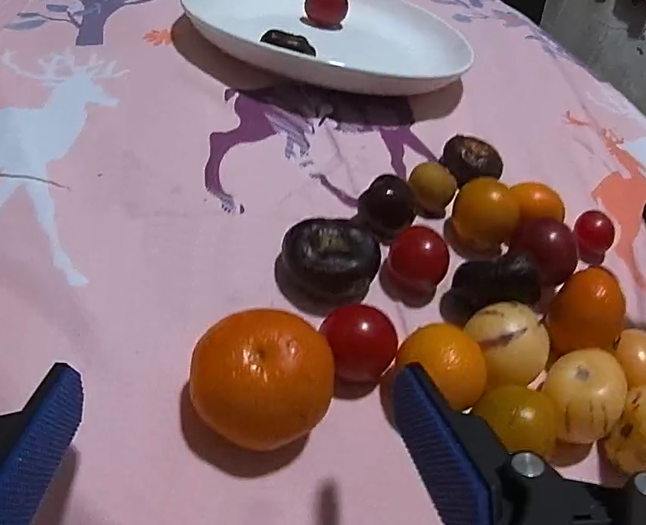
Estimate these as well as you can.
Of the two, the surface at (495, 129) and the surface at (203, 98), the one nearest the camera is the surface at (203, 98).
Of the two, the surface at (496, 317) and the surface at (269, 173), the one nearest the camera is the surface at (496, 317).
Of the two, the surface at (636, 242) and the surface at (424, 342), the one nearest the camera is the surface at (424, 342).
